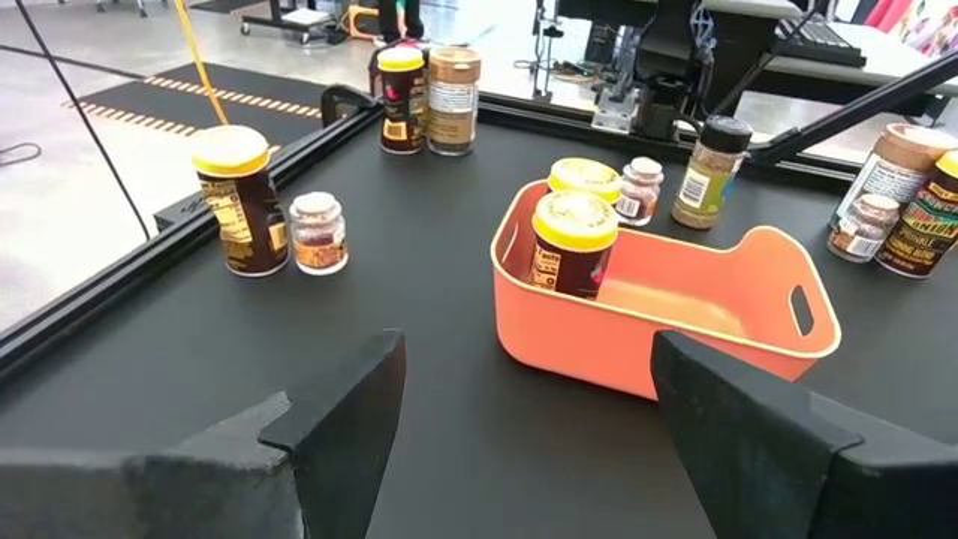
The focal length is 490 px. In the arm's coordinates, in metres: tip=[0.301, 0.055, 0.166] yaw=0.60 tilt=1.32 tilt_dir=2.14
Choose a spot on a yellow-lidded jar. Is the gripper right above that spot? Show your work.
Yellow-lidded jar: pixel (574, 217)
Going straight down, the gripper lands: below the picture
Error right in the picture ≈ 0.046 m
Error up in the picture ≈ 0.168 m
Picture right, in the arm's axes = (cos(yaw), sin(yaw)) = (cos(0.60), sin(0.60)) = (0.825, 0.565)
Picture up, in the arm's axes = (-sin(yaw), cos(yaw)) = (-0.565, 0.825)
Move = error right × picture right + error up × picture up = 0.046 × (0.825, 0.565) + 0.168 × (-0.565, 0.825) = (-0.057, 0.165) m
Goal = tip + move = (0.301, 0.055) + (-0.057, 0.165) = (0.244, 0.220) m
Distance to move = √((-0.057)² + 0.165²) = 0.175 m
Lined up (within 0.02 m)? 0.175 ≥ 0.02, so no
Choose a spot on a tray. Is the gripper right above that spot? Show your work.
Tray: pixel (740, 294)
Going straight down, the gripper lands: below the picture
Error right in the picture ≈ 0.202 m
Error up in the picture ≈ 0.222 m
Picture right, in the arm's axes = (cos(yaw), sin(yaw)) = (cos(0.60), sin(0.60)) = (0.825, 0.565)
Picture up, in the arm's axes = (-sin(yaw), cos(yaw)) = (-0.565, 0.825)
Move = error right × picture right + error up × picture up = 0.202 × (0.825, 0.565) + 0.222 × (-0.565, 0.825) = (0.041, 0.297) m
Goal = tip + move = (0.301, 0.055) + (0.041, 0.297) = (0.342, 0.352) m
Distance to move = √(0.041² + 0.297²) = 0.300 m
Lined up (within 0.02 m)? 0.300 ≥ 0.02, so no
